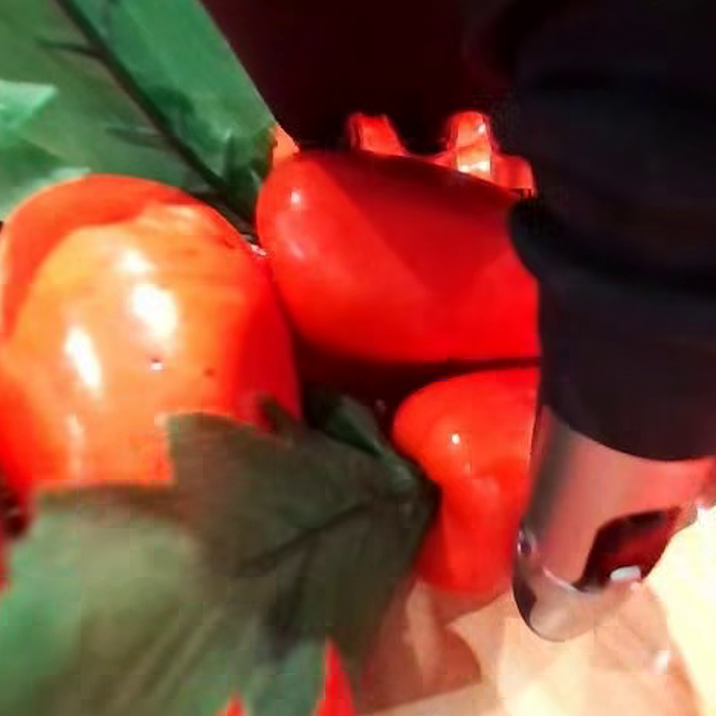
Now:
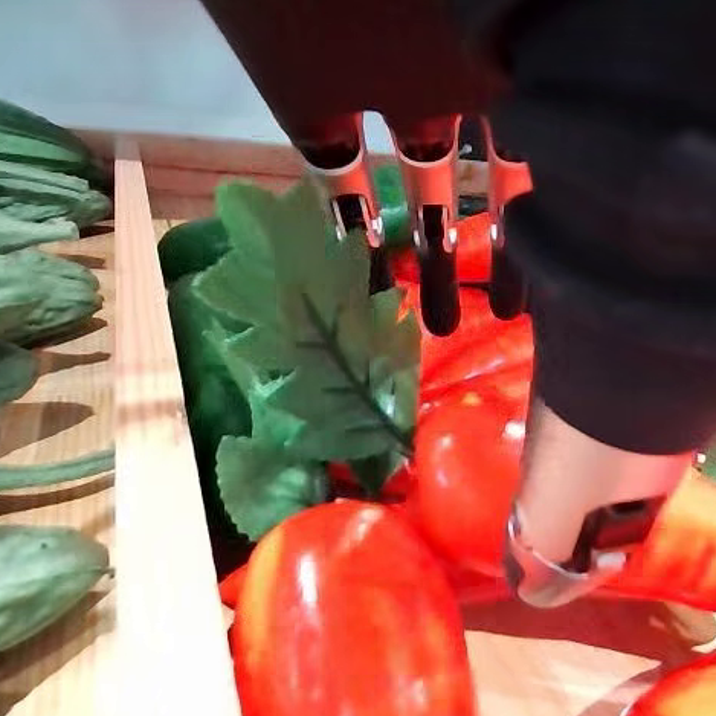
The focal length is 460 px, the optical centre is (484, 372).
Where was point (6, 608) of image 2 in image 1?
out of view
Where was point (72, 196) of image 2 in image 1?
out of view
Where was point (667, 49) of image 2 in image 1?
on the gripper
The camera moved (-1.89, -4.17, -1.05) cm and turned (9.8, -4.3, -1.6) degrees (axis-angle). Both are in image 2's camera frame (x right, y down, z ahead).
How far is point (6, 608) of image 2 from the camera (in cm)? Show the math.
In image 1: out of view, so can't triangulate
Estimated depth ≈ 9.8 cm
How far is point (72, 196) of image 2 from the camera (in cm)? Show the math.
In image 1: out of view, so can't triangulate
Estimated depth ≈ 26.8 cm
